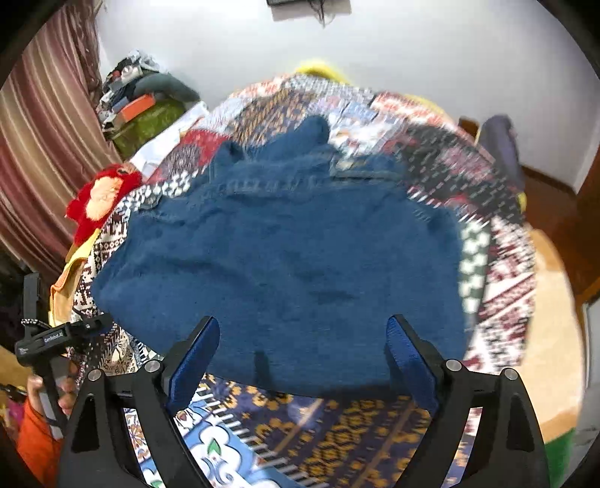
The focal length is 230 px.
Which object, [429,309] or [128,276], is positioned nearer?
[429,309]

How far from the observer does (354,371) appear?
0.152 m

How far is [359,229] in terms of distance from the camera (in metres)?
0.204

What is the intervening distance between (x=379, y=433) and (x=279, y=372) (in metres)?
0.102

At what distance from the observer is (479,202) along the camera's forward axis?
24.2 cm

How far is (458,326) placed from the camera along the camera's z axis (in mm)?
151

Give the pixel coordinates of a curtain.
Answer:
(41, 150)

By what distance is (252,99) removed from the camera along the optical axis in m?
0.516

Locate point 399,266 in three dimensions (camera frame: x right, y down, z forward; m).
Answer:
(0.081, 0.012, 0.181)

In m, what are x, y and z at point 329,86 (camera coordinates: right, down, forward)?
(0.068, -0.437, 0.490)

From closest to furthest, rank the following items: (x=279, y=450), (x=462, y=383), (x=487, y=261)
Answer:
1. (x=462, y=383)
2. (x=279, y=450)
3. (x=487, y=261)

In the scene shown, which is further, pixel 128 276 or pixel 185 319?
pixel 128 276

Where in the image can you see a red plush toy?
(101,195)

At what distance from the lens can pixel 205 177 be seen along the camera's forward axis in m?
0.302

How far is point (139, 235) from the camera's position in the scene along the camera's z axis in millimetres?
310

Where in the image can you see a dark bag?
[498, 146]

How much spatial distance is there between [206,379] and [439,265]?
0.790 ft

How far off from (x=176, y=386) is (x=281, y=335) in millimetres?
135

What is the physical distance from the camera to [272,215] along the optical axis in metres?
0.228

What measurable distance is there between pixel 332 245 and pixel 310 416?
0.150m
